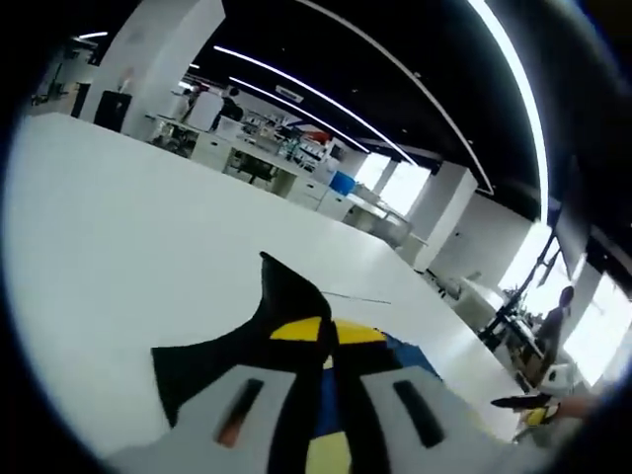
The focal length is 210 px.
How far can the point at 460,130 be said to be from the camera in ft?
9.078

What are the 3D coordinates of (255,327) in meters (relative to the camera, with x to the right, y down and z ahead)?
(-0.096, 0.132, 0.252)

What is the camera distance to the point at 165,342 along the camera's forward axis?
150 millimetres

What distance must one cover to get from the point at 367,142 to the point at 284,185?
4121mm

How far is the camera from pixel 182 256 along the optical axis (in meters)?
0.282

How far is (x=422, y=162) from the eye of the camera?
5.103m

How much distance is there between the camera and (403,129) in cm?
435.9

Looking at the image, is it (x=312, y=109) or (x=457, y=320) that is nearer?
(x=457, y=320)

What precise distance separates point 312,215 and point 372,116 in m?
4.793

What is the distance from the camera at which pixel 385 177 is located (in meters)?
5.635

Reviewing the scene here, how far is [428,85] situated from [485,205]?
3450 mm

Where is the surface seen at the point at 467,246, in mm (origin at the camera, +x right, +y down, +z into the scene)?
(3448, 381, 4176)

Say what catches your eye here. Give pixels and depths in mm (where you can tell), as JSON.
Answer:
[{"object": "person", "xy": [555, 316]}, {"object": "table", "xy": [148, 237], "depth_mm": 260}, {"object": "garment", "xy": [281, 296]}]

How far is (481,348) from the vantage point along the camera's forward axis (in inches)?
20.22

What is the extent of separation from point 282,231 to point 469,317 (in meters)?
2.425

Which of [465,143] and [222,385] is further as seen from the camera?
[465,143]

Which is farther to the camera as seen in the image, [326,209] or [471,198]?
[471,198]

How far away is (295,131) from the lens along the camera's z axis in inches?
214.61
